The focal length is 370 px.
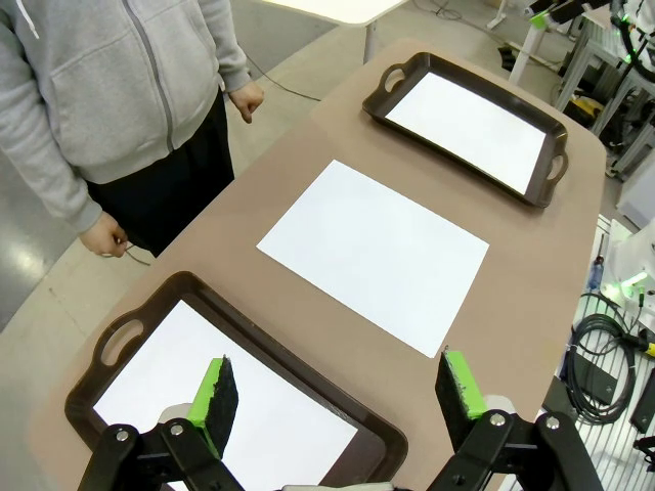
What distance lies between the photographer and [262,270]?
1.731 ft

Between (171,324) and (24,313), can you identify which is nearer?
(171,324)

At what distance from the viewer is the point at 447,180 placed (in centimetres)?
62.1

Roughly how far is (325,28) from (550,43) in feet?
7.004

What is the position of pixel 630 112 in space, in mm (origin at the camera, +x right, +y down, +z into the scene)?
(1955, -994, 1705)

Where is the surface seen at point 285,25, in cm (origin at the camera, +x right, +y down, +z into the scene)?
(-32.8, -160.9, 212.0)

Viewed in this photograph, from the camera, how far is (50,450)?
0.381 meters

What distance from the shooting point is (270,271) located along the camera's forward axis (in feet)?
1.730

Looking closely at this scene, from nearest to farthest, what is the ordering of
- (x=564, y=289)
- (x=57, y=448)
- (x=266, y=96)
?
(x=57, y=448)
(x=564, y=289)
(x=266, y=96)

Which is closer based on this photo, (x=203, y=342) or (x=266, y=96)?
(x=203, y=342)

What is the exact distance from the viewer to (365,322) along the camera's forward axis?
1.642 ft

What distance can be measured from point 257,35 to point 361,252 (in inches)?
82.98

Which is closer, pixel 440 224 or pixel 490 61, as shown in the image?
pixel 440 224

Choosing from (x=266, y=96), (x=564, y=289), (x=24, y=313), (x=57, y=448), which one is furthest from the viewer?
(x=266, y=96)

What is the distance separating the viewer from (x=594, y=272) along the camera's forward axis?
27.79 inches

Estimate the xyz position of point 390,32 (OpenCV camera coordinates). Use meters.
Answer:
(0.446, -1.816, 2.486)

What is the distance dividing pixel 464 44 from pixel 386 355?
2943 mm

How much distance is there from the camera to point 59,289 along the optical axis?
145.3 cm

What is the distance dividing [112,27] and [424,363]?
0.632 metres

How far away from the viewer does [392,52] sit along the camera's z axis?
2.631 ft

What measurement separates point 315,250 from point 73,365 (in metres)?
0.416

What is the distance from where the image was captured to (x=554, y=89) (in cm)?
220.4

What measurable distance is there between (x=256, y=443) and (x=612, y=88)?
278.0cm
